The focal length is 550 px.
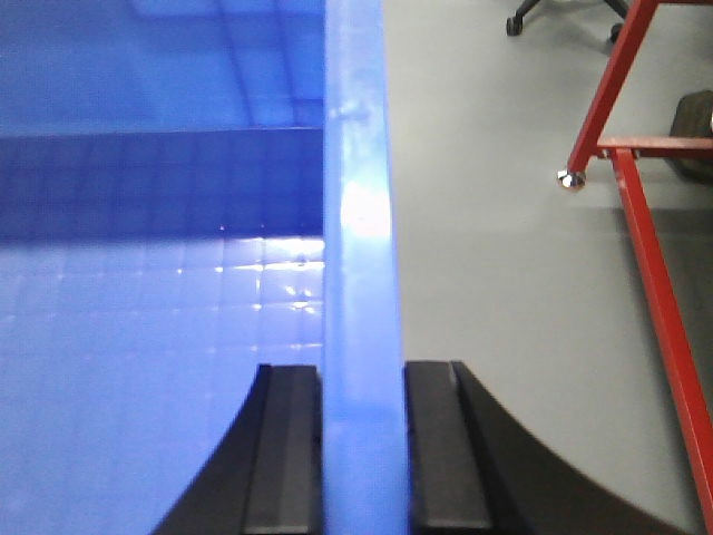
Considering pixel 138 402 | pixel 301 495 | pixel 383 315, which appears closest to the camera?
pixel 301 495

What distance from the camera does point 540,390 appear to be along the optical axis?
123.5cm

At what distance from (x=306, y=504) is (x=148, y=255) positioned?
0.237 metres

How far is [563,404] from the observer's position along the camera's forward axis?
122.1 cm

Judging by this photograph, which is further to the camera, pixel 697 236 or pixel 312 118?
pixel 697 236

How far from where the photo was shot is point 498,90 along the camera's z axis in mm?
1816

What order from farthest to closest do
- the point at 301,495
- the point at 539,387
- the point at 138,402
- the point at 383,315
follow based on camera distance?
the point at 539,387
the point at 138,402
the point at 383,315
the point at 301,495

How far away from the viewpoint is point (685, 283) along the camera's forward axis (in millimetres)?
1410

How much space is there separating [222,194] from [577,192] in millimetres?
1439

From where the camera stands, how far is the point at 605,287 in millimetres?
1379

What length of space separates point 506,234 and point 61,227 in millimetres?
1312

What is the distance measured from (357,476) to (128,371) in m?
0.205

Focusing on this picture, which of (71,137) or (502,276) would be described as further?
(502,276)

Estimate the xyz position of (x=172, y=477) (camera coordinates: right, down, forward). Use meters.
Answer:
(-0.082, 0.102, 0.247)

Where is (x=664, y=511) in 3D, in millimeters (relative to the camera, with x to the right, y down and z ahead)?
(624, 527, 1110)

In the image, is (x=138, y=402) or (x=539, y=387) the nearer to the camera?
(x=138, y=402)

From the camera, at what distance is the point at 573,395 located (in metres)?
1.231

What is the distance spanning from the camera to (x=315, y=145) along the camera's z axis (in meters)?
0.324

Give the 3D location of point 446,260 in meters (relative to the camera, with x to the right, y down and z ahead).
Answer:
(0.238, 0.026, 1.441)

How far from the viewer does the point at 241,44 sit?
27.8 centimetres

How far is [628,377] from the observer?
4.103ft

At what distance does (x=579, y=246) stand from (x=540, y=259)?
114 mm

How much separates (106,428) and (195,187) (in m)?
0.124
